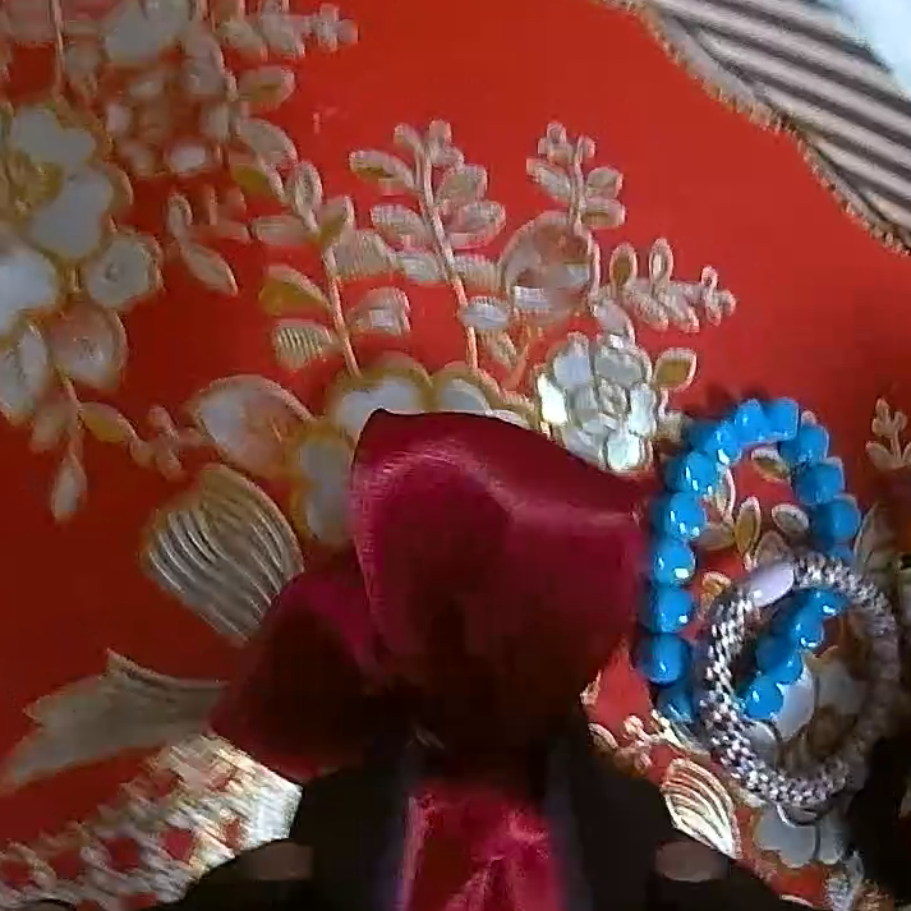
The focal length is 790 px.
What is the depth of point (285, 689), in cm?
11.4
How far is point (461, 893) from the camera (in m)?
0.112
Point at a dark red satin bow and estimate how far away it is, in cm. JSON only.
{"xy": [482, 589], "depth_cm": 10.5}
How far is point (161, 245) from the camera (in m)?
0.128
